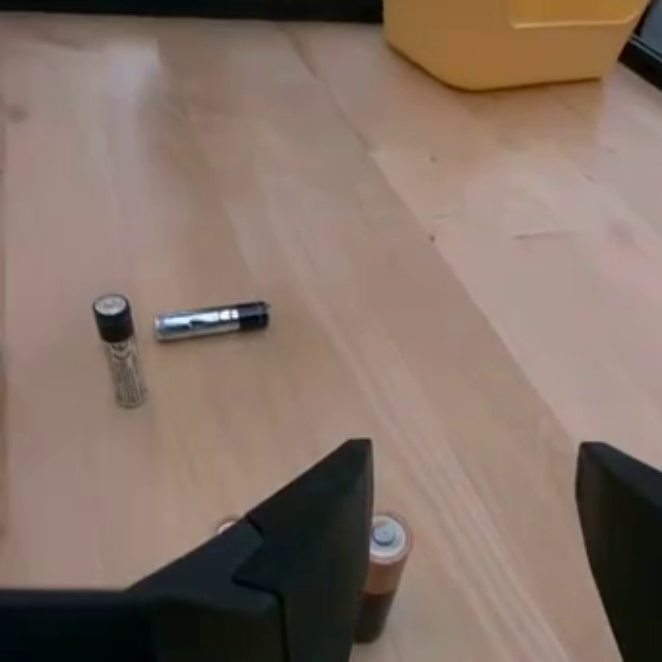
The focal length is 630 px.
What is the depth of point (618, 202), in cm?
38.2
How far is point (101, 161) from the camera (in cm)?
31.9
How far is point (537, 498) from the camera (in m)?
0.219
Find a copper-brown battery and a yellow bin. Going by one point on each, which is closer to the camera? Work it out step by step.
Copper-brown battery: pixel (388, 531), depth ≈ 14.4 cm
Yellow bin: pixel (490, 45), depth ≈ 43.2 cm
Comparison: 14.4 < 43.2
Closer: copper-brown battery
